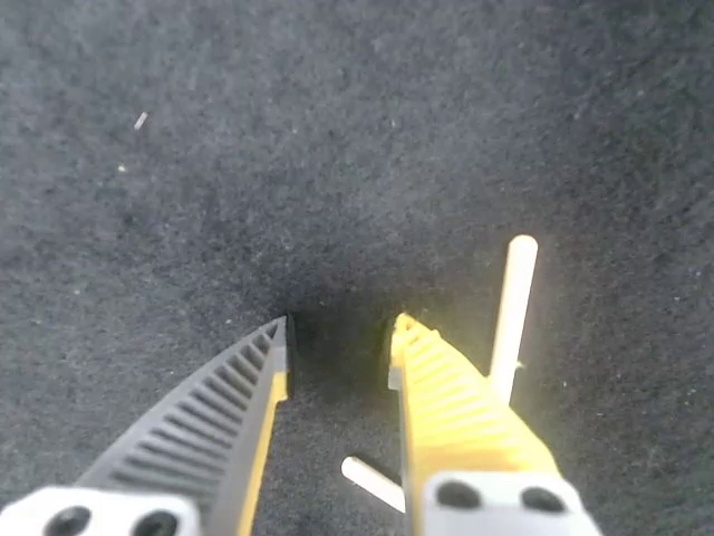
Measured from the camera, the closer of the surface at (41, 271) and the surface at (285, 434) is the surface at (41, 271).
The picture puts the surface at (705, 241) at a depth of 101 mm.
By my estimate, the surface at (341, 383) is 120 mm from the camera.
Between the surface at (621, 469) and the surface at (136, 144), the one closer to the camera is the surface at (136, 144).
The surface at (692, 60) lies at roughly 85 mm from the camera.
